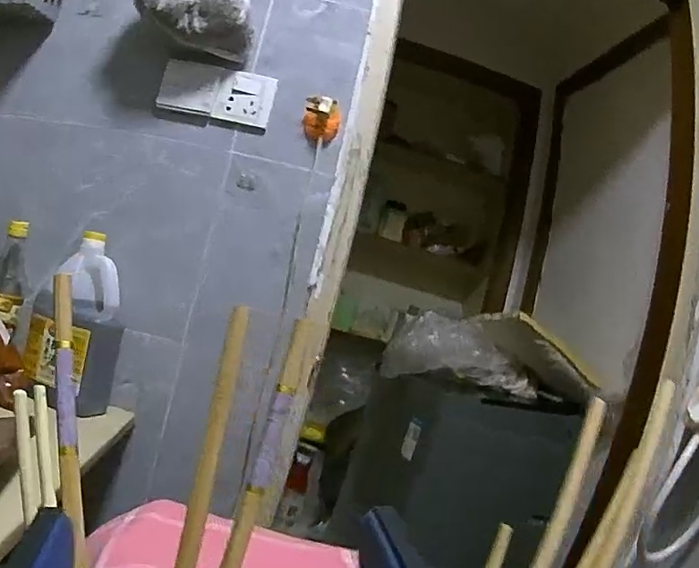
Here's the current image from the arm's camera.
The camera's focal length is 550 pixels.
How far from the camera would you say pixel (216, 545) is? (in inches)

Approx. 16.6 in

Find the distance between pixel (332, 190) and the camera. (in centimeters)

Approx. 82.6 cm

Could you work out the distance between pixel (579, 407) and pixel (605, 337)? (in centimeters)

Approx. 22.6 cm

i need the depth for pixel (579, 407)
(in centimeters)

Approx. 137.6 cm

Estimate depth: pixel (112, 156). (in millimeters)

Approx. 768 mm

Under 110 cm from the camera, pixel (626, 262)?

No

